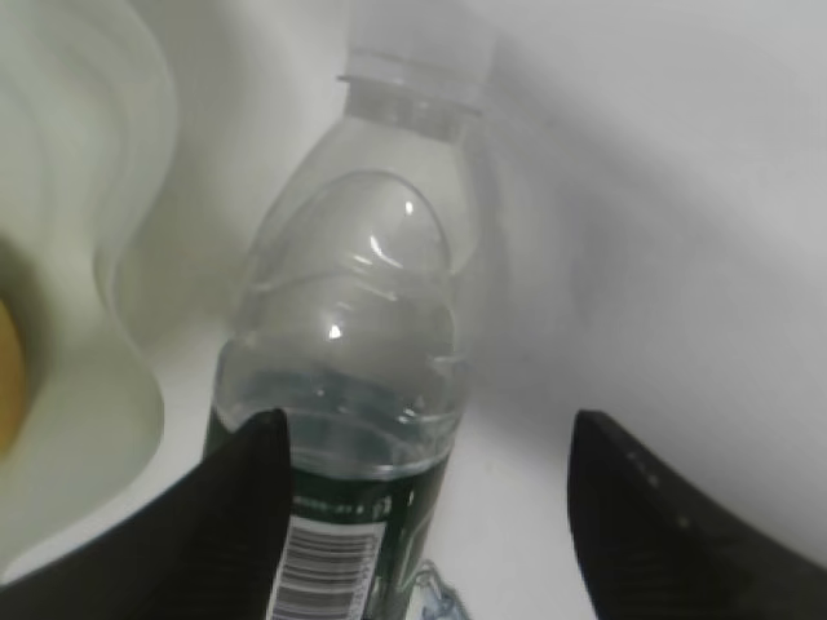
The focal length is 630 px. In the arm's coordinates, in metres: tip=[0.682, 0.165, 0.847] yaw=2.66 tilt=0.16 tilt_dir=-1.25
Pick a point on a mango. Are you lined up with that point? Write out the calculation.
Mango: at (8, 375)
Going straight down, the gripper lands at: (446, 347)
Gap right in the picture ≈ -0.114 m
Gap up in the picture ≈ -0.004 m
Picture right, in the arm's axes = (cos(yaw), sin(yaw)) = (cos(2.66), sin(2.66)) = (-0.886, 0.463)
Picture up, in the arm's axes = (-sin(yaw), cos(yaw)) = (-0.463, -0.886)
Move = gap right × picture right + gap up × picture up = -0.114 × (-0.886, 0.463) + (-0.004) × (-0.463, -0.886) = (0.103, -0.049) m
New position = tip + move = (0.682, 0.165) + (0.103, -0.049) = (0.785, 0.116) m
Distance to move = √(0.103² + (-0.049)²) = 0.114 m
Lined up (within 0.02 m)? 0.114 ≥ 0.02, so no
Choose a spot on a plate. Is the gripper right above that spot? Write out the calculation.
Plate: at (78, 194)
Going straight down, the gripper lands at: (446, 347)
Gap right in the picture ≈ -0.102 m
Gap up in the picture ≈ 0.042 m
Picture right, in the arm's axes = (cos(yaw), sin(yaw)) = (cos(2.66), sin(2.66)) = (-0.886, 0.463)
Picture up, in the arm's axes = (-sin(yaw), cos(yaw)) = (-0.463, -0.886)
Move = gap right × picture right + gap up × picture up = -0.102 × (-0.886, 0.463) + 0.042 × (-0.463, -0.886) = (0.071, -0.084) m
New position = tip + move = (0.682, 0.165) + (0.071, -0.084) = (0.753, 0.081) m
Distance to move = √(0.071² + (-0.084)²) = 0.110 m
Lined up (within 0.02 m)? 0.110 ≥ 0.02, so no
